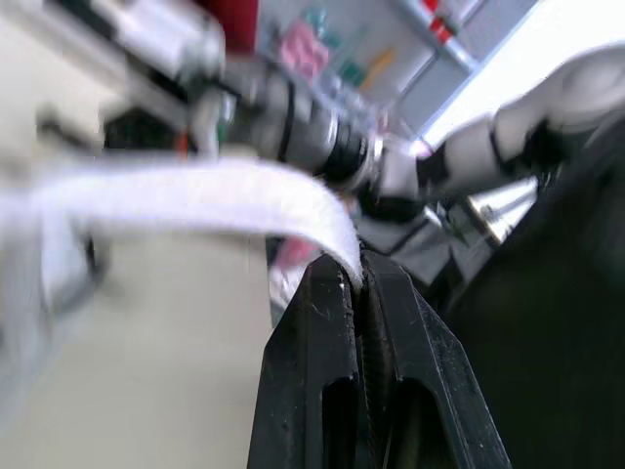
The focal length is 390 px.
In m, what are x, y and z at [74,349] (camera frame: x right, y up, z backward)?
(-0.108, -0.051, -0.172)

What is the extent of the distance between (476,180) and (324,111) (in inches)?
5.47

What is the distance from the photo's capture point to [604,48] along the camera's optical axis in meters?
0.274

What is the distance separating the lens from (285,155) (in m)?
0.296

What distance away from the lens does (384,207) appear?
0.354 metres

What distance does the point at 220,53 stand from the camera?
20.1cm

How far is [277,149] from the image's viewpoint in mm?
289

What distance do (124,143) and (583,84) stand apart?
1.007 ft

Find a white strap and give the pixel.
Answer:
[196, 200]

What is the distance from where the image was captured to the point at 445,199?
347 mm

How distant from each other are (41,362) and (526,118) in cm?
33.9

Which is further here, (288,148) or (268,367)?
(288,148)

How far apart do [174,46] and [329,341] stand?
17.7cm

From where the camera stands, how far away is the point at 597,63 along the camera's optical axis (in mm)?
266

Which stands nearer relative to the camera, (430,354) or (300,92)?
(430,354)

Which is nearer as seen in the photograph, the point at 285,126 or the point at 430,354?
the point at 430,354

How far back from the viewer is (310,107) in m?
0.285

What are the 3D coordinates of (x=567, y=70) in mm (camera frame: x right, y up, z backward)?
(189, 123, -281)
